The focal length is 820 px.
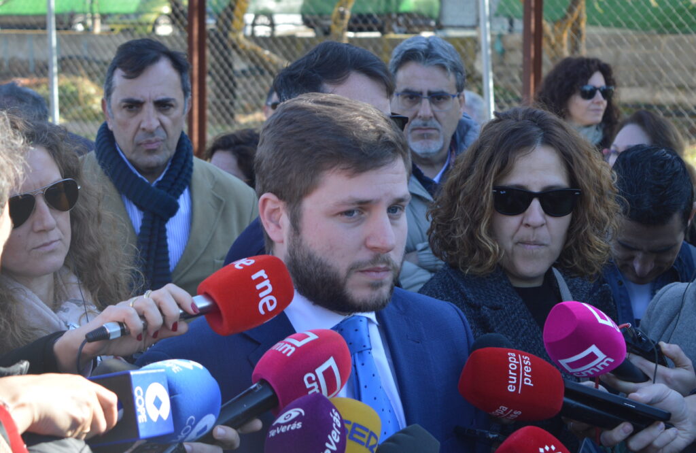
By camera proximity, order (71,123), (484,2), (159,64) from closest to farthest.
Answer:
1. (159,64)
2. (484,2)
3. (71,123)

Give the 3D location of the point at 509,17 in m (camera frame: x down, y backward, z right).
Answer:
(-1.92, -7.48, 1.48)

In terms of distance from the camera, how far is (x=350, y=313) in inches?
82.4

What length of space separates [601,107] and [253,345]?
13.8 feet

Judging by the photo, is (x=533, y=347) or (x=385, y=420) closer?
(x=385, y=420)

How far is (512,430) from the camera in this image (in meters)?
2.34

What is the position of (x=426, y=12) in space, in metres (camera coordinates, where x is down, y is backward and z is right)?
(-2.34, -8.95, 0.86)

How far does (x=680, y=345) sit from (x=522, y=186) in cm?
76

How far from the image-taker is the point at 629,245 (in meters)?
3.38

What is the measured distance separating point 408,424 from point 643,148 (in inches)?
74.9

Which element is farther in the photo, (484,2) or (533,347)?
(484,2)

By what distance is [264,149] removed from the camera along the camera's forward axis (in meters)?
2.18

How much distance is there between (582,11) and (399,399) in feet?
19.5

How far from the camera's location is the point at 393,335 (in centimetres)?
223

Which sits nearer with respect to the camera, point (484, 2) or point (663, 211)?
point (663, 211)

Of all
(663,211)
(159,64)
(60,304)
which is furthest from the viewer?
(159,64)

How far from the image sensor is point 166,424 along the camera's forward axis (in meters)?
1.47

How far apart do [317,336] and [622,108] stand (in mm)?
7297

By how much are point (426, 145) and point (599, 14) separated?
353cm

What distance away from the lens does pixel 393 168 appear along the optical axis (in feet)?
6.74

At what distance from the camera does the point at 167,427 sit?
1.47m

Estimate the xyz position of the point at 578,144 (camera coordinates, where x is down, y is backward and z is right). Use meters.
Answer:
(-0.30, -2.97, 0.84)

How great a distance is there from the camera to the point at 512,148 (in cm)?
291
